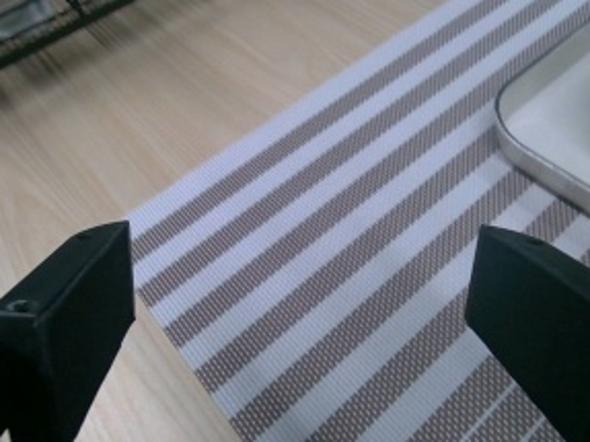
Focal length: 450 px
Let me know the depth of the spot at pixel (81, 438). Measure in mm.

160mm

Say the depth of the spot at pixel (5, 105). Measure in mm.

255mm

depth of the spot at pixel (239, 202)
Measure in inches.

8.4in

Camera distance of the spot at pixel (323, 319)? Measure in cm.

18.2cm

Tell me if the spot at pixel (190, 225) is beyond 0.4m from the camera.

no

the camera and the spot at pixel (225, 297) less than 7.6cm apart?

no

